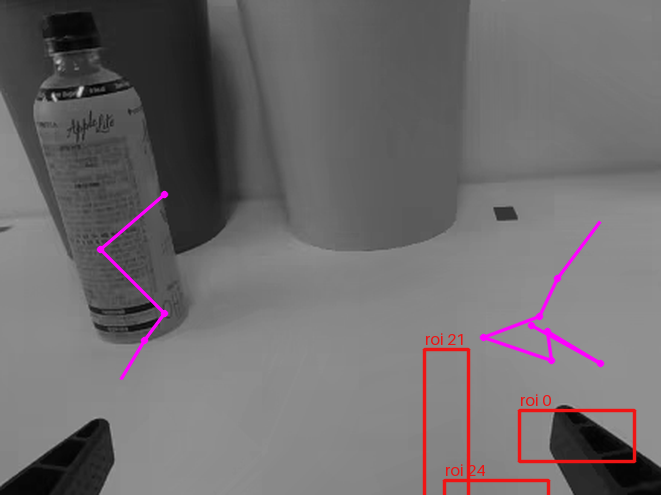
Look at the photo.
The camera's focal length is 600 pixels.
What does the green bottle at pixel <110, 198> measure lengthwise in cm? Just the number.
20.5
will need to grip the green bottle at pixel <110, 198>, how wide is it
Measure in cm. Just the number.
6.3
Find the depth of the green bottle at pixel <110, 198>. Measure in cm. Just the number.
35.9
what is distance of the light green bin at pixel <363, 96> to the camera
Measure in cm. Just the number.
45.0
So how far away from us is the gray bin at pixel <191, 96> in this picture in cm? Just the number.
51.3
